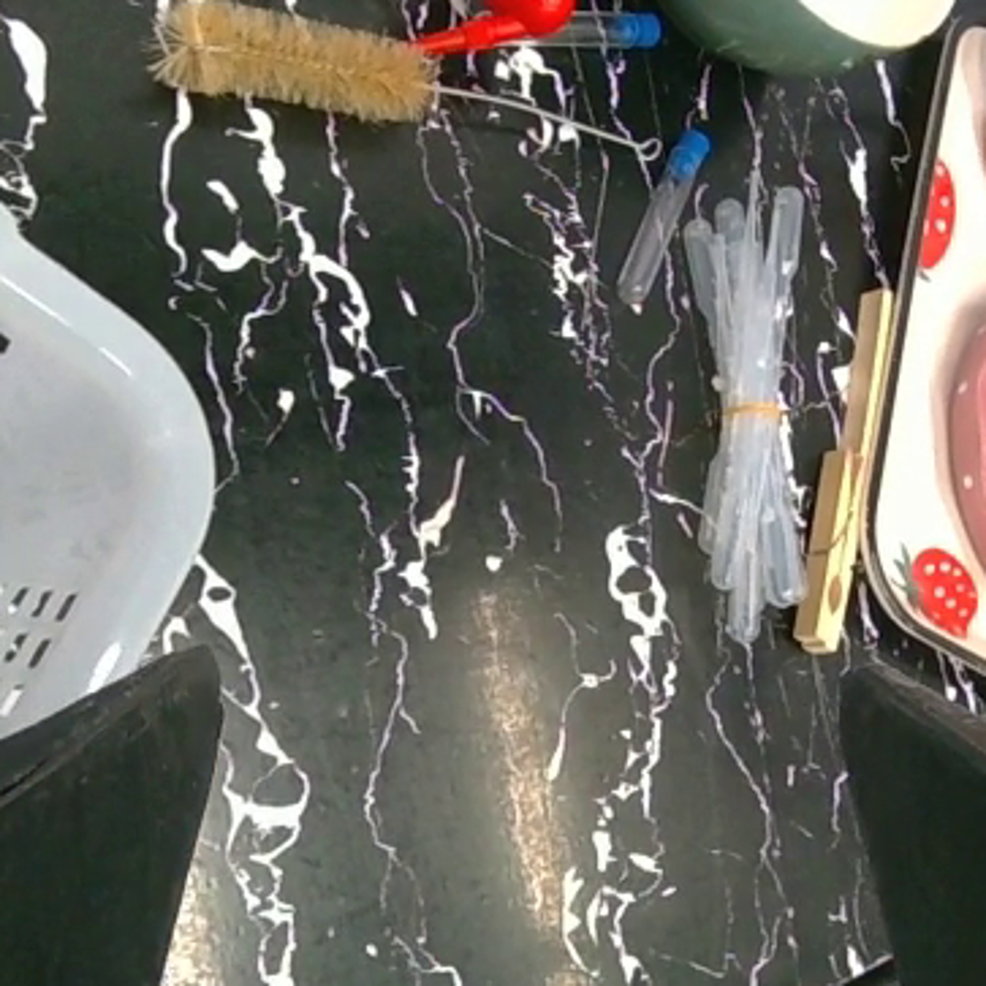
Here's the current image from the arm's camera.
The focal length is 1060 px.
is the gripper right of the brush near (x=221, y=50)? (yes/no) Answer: yes
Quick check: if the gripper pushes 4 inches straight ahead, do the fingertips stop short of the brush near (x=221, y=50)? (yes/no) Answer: yes
